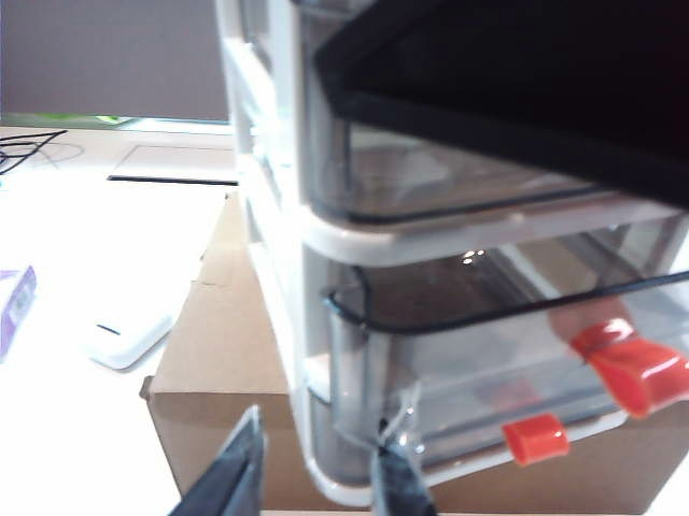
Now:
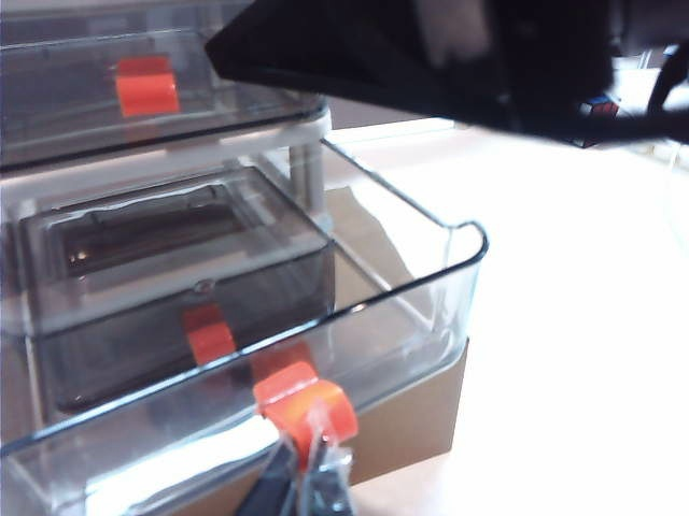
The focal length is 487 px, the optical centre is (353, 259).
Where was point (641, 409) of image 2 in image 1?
out of view
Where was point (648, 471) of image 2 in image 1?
out of view
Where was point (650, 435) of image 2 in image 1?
out of view
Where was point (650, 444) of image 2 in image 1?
out of view
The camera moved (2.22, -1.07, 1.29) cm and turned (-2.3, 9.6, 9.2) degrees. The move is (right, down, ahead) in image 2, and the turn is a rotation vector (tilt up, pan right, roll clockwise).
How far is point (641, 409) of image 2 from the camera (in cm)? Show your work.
Match in image 1: out of view, so can't triangulate
Depth ~ 31.8 cm
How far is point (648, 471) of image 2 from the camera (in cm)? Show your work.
Match in image 1: out of view, so can't triangulate
Depth ~ 28.1 cm
